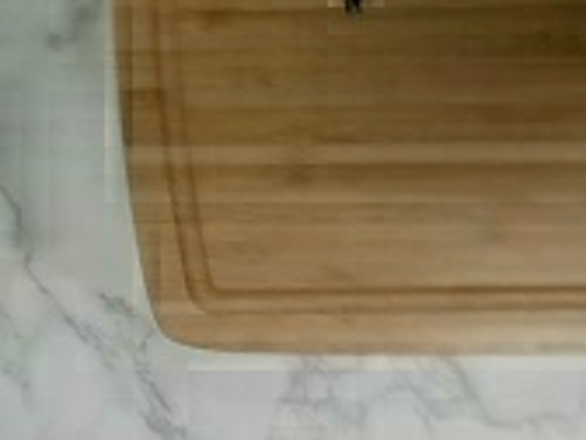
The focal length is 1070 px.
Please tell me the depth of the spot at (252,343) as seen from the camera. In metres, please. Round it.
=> roughly 0.41 metres
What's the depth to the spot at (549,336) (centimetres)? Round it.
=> roughly 39 centimetres
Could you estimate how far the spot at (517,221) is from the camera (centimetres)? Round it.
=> roughly 39 centimetres
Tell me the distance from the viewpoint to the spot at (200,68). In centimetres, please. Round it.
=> roughly 41 centimetres
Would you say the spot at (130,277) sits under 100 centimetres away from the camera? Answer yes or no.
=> yes
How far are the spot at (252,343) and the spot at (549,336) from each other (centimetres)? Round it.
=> roughly 11 centimetres
